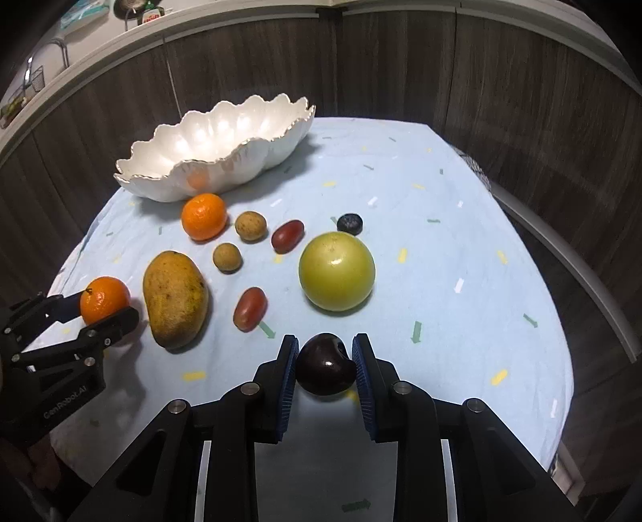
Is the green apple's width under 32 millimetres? No
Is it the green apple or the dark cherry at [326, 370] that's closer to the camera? The dark cherry
